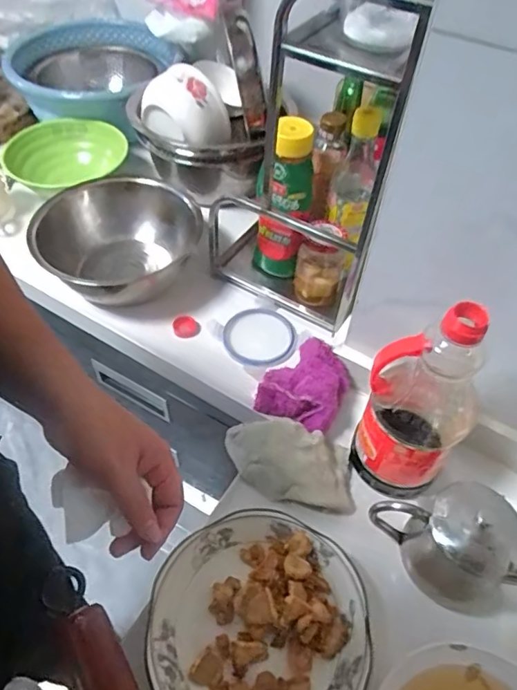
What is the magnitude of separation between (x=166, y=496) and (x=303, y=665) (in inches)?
8.40

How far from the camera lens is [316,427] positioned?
60.5cm

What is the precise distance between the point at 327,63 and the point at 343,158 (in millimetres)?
246

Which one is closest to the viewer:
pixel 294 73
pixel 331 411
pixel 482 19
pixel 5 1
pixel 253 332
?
pixel 482 19

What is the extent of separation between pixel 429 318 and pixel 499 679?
1.101 feet

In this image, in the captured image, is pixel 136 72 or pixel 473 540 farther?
pixel 136 72

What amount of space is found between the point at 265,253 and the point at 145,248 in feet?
0.650

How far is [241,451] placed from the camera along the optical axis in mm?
579

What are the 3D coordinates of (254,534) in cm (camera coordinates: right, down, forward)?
(-0.5, 19.6, 53.0)

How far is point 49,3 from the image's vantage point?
1.055 meters

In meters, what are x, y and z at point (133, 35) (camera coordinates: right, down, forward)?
(-0.266, -0.655, 1.086)

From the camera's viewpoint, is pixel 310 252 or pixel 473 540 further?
pixel 310 252

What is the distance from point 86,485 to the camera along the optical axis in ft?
1.251

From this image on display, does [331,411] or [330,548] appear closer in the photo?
[330,548]

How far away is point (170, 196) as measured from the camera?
804 millimetres

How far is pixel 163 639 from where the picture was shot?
46.3cm

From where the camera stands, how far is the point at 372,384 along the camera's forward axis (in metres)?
0.500

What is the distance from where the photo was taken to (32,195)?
35.90 inches

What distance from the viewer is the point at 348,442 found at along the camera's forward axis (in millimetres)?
622

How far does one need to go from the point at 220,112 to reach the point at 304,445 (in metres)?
0.538

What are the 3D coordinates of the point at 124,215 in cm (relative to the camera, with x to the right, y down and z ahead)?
(-20.3, -19.7, 77.9)

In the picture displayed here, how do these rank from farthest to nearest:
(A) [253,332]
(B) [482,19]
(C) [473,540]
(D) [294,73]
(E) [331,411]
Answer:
1. (D) [294,73]
2. (A) [253,332]
3. (E) [331,411]
4. (C) [473,540]
5. (B) [482,19]

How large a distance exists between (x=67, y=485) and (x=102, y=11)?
111.6 cm
